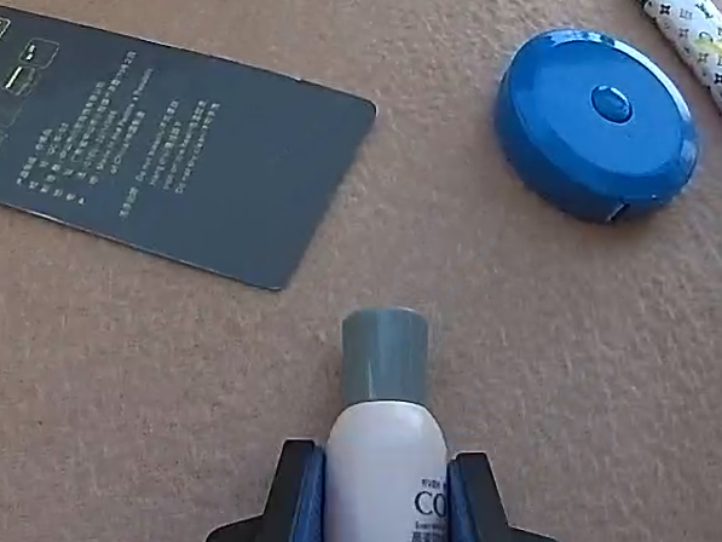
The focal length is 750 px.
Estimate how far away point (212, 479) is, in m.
0.124
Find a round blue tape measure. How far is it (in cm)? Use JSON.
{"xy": [598, 133], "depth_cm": 15.8}
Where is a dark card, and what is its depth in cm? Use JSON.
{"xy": [132, 139], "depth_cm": 14.7}
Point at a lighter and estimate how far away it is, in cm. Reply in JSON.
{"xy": [706, 48], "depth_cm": 18.9}
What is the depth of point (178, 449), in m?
0.125
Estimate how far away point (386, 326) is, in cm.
12.8
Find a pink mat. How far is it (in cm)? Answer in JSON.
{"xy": [17, 417], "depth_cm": 12.0}
